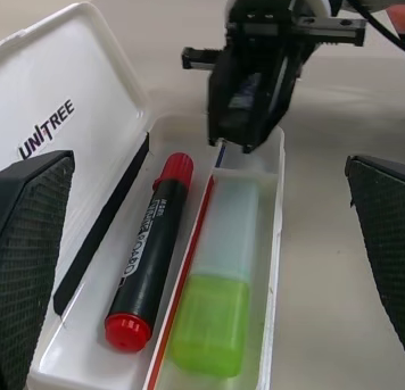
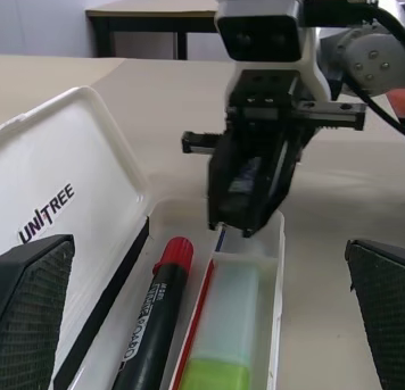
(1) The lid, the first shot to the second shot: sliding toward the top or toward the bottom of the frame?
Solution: Toward the bottom.
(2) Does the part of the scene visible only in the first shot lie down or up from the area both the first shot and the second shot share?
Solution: Down.
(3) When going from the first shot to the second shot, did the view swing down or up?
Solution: Up.
